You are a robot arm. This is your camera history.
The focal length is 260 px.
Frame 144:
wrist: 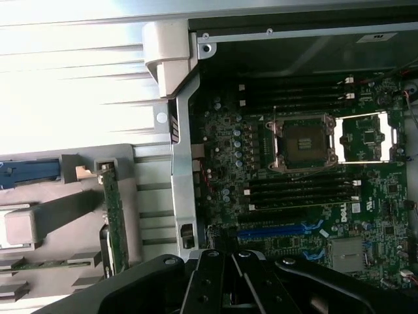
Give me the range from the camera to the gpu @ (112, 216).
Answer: 29.8 centimetres
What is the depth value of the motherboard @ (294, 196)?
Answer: 34.8 centimetres
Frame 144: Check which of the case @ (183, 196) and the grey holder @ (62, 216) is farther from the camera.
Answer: The grey holder
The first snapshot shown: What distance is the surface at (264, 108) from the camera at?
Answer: 34.5 centimetres
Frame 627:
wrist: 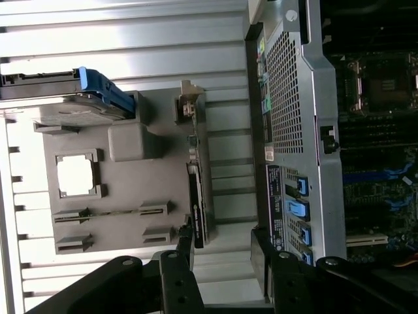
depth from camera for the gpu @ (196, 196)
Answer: 26.9 centimetres
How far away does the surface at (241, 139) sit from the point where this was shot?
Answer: 34.7 centimetres
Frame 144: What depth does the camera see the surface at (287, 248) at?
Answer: 35.4 centimetres
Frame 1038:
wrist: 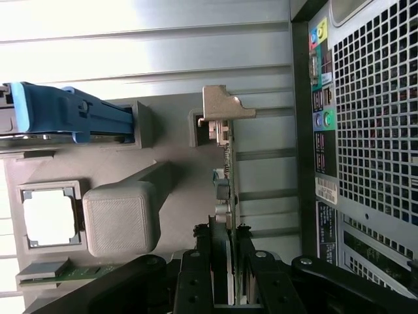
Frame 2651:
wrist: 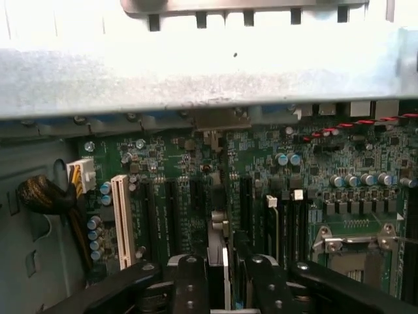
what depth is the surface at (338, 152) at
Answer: 21.0 centimetres
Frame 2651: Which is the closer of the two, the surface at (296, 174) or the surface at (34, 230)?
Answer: The surface at (34, 230)
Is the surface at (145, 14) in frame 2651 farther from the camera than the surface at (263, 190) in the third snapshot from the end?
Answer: Nope
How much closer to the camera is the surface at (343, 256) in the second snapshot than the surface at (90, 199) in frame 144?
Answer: 17.2 centimetres
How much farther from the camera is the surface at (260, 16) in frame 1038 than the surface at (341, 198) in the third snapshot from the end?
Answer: 5.6 centimetres
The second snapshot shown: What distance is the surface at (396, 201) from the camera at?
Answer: 33.3 centimetres
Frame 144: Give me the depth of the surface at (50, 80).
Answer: 36.3 centimetres
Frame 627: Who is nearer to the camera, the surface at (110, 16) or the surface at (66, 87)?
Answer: The surface at (66, 87)
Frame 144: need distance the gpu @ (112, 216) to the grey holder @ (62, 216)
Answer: 5.2 centimetres
